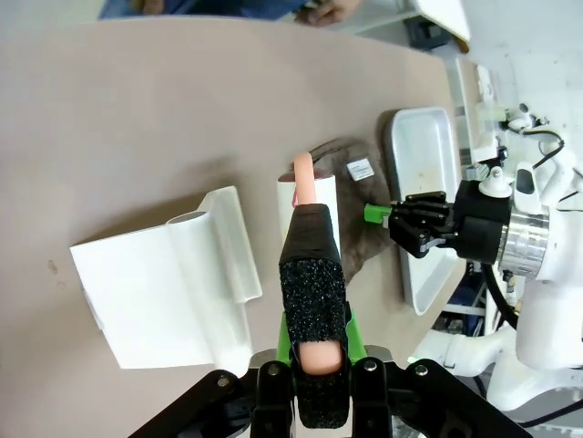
For the point at (278, 49) and the point at (67, 360), which is farther from the camera? Format: JSON -> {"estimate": "point at (278, 49)"}
Find the distance between the point at (160, 261) and the camera. (in millimeters) Format: JSON -> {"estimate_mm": 194}
Which is at a greater distance from the camera, the point at (391, 256) or the point at (168, 203)? Format: JSON -> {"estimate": "point at (391, 256)"}
Compare the point at (274, 206) with the point at (289, 424): which one is closer to the camera? Format: JSON -> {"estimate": "point at (289, 424)"}
